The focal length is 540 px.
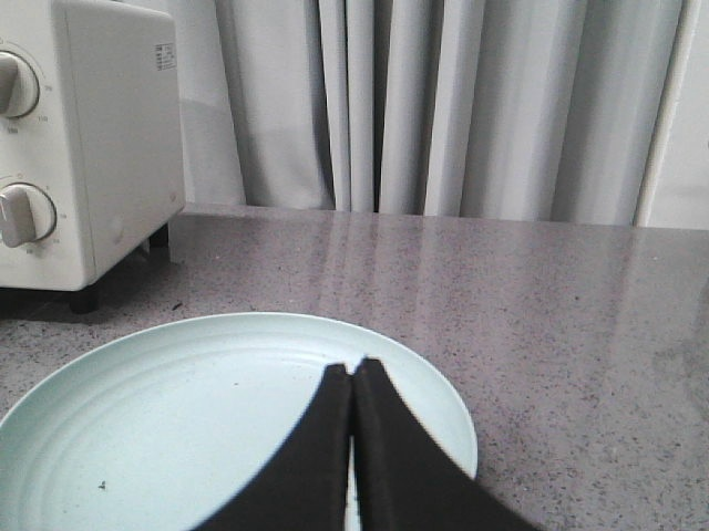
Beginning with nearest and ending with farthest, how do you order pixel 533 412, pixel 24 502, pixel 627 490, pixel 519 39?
pixel 24 502 → pixel 627 490 → pixel 533 412 → pixel 519 39

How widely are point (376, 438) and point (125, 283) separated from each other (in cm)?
40.1

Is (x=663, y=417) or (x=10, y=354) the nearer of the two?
(x=663, y=417)

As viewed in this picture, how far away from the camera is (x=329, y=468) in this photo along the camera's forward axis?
0.074 m

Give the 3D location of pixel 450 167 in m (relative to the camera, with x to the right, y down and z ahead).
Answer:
(0.116, -0.109, 0.686)

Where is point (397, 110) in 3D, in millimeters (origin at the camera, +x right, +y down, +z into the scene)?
(47, -178, 670)

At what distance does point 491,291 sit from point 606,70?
1.220 ft

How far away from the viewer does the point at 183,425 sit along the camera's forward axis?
266 mm

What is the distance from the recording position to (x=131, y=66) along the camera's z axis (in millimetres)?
395

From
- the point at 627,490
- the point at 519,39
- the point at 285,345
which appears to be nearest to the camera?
the point at 627,490

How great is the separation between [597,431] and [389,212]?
17.88 inches

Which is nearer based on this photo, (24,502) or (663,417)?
(24,502)

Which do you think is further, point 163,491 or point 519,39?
point 519,39

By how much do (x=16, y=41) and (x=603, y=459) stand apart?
379mm

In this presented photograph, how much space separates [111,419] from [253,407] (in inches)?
2.63

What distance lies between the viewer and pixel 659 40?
630 mm

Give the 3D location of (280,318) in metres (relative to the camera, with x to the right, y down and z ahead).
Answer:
(-0.049, 0.040, 0.337)

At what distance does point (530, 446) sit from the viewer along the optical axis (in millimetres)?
274

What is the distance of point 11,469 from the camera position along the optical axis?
21.5 cm

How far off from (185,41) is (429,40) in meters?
0.284

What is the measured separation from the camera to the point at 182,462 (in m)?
0.241

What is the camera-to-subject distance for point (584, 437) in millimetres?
284

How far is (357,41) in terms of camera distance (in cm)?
63.7
